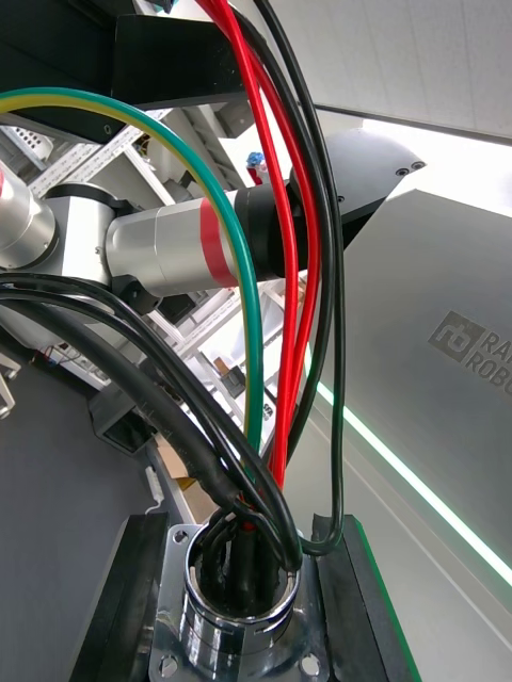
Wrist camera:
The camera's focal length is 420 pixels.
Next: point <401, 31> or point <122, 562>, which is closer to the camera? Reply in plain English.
Point <122, 562>, by the look of it.
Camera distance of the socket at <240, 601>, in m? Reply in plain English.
The socket at <240, 601> sits about 0.09 metres away.
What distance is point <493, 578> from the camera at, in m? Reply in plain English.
It's 0.13 metres away.
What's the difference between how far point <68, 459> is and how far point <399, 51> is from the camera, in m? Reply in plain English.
0.33 metres more distance.
